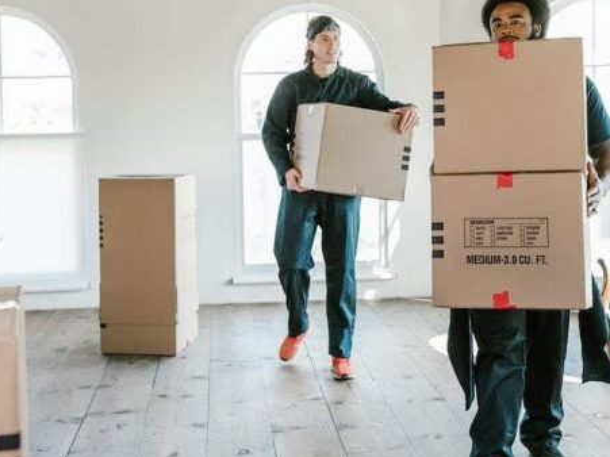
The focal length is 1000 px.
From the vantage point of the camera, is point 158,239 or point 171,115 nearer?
point 158,239

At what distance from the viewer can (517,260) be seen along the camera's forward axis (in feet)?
8.34

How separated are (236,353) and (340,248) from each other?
35.2 inches

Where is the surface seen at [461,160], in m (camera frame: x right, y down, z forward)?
(0.39, -0.17, 2.53)

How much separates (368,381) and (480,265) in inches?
64.2

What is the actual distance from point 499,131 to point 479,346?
1.96ft

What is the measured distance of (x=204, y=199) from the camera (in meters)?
6.08

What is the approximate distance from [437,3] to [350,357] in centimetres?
260

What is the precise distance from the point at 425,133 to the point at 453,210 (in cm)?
371

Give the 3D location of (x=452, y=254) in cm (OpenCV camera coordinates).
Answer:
(37, 7, 258)

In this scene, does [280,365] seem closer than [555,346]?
No

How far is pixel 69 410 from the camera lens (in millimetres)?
3669

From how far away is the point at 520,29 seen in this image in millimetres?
2683

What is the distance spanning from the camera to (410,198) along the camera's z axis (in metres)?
6.23

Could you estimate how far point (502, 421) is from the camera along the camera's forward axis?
2712 millimetres

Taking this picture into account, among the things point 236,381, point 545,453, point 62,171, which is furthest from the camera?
point 62,171

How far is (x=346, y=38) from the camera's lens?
20.4 ft

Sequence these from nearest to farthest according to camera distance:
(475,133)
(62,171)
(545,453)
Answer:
(475,133)
(545,453)
(62,171)

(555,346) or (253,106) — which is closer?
(555,346)

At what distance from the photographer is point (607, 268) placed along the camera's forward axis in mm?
4339

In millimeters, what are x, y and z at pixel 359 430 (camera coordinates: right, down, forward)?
(182, 684, 3409)

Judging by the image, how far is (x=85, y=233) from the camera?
600 cm

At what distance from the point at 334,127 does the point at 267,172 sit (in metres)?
2.47
